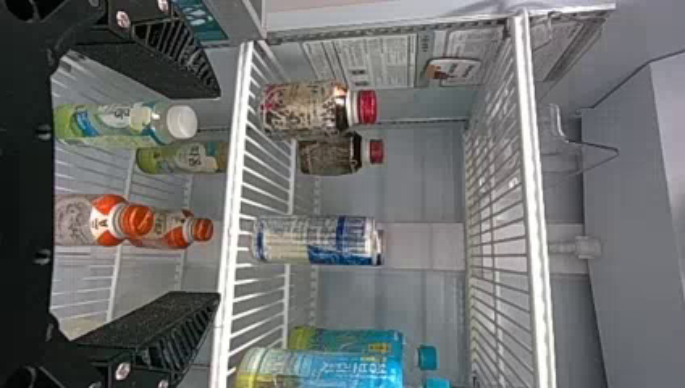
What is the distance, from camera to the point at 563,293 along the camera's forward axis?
59.0 cm

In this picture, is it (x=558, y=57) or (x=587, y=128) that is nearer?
(x=558, y=57)

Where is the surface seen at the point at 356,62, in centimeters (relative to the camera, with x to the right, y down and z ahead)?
(1.1, -17.5, 47.1)

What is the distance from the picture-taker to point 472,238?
1.976 feet

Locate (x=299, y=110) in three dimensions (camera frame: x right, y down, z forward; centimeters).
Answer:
(-5.2, -8.9, 38.1)

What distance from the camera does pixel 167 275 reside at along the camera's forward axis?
26.94 inches

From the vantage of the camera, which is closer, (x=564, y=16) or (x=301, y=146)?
(x=564, y=16)

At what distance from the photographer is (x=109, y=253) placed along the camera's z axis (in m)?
0.564

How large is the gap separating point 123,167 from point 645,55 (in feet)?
2.512

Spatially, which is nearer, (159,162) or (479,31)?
(479,31)

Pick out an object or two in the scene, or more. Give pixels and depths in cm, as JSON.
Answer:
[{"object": "white-capped bottle", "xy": [120, 122], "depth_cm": 42.2}]

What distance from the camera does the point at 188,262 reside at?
0.710 m

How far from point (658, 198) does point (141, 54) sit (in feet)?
1.809

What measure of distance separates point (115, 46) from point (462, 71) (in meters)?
0.448

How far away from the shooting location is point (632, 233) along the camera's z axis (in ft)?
1.551

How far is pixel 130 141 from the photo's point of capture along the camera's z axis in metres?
0.445

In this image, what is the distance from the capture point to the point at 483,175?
518 millimetres

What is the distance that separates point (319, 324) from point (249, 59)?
0.492m
